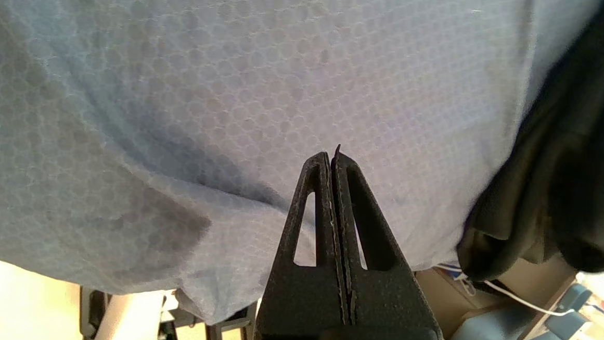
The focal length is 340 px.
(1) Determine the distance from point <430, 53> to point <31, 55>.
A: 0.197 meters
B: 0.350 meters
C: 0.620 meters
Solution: A
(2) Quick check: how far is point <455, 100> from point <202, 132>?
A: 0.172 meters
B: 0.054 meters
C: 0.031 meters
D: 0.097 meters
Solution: A
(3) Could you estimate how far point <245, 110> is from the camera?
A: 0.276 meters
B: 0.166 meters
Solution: B
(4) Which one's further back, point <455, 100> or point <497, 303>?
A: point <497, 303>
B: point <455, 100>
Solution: A
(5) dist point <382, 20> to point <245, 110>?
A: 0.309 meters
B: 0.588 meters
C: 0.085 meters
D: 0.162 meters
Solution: C
